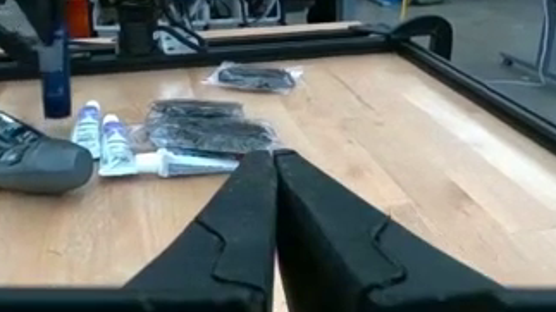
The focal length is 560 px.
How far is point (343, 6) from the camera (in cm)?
268.6
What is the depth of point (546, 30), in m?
2.88
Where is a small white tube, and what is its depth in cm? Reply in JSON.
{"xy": [86, 126], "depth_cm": 54.4}
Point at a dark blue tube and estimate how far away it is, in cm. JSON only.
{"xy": [52, 54], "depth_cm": 55.8}
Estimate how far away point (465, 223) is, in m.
0.41
